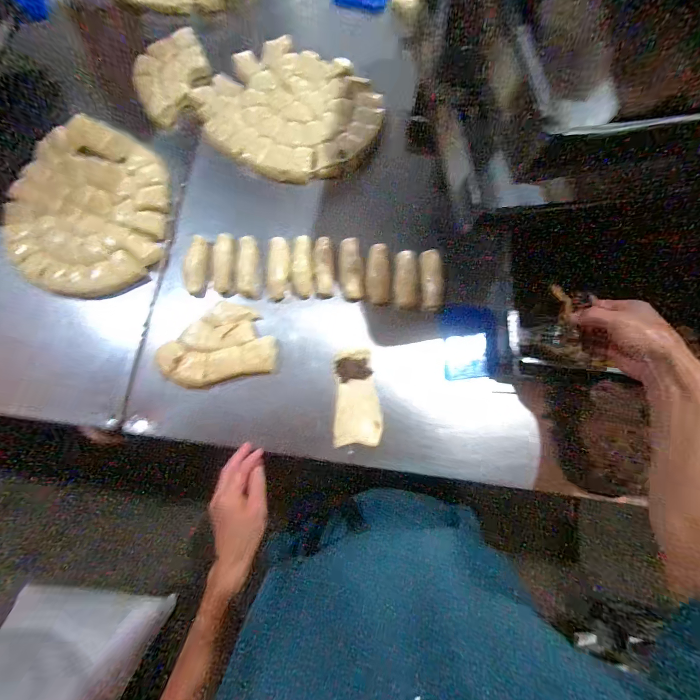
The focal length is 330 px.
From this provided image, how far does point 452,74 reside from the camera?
469 mm

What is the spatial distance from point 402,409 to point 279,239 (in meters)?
0.348

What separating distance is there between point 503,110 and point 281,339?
1.519 feet

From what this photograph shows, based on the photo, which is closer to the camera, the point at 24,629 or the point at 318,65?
the point at 318,65

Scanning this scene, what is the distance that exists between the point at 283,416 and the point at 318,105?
0.573 meters

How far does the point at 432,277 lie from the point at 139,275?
50.5cm

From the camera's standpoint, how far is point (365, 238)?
0.569 meters

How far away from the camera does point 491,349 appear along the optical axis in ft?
1.737

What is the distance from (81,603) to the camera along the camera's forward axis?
1.030m

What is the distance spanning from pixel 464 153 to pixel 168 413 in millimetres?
622

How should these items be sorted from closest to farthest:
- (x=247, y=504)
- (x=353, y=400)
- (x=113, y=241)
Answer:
(x=247, y=504)
(x=353, y=400)
(x=113, y=241)

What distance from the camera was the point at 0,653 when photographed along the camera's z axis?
91.1cm

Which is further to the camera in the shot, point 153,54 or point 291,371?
point 153,54

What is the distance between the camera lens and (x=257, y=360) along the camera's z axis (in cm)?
53.0

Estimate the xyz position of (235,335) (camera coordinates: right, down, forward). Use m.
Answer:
(-0.186, -0.024, 0.541)

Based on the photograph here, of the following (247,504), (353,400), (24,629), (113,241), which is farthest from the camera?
(24,629)

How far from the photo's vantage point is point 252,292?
0.575 meters

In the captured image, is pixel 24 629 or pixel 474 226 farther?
pixel 24 629

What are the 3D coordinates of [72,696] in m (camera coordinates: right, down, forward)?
(-0.804, 1.003, 0.963)

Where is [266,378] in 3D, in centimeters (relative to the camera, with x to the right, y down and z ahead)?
(-13.4, 4.6, 53.5)

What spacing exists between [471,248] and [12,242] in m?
0.784

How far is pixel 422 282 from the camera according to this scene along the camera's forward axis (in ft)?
1.815

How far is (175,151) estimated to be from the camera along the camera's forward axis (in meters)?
0.624
